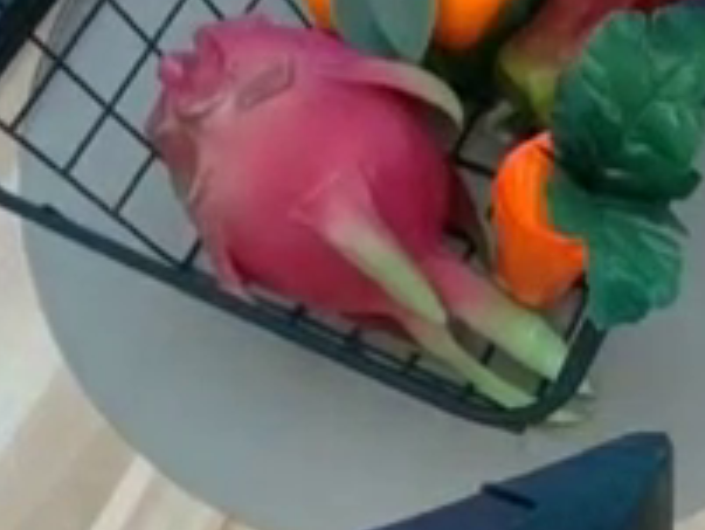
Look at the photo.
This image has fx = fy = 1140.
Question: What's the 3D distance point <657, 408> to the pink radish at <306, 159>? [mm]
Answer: ~156 mm

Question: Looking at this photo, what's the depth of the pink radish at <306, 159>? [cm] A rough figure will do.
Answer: ~38 cm

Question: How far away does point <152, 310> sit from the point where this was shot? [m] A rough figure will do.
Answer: ~0.48 m

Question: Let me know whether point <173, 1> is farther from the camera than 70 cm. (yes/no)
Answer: No

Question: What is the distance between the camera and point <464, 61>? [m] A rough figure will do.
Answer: ~0.44 m

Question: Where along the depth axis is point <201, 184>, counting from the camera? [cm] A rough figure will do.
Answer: ~39 cm

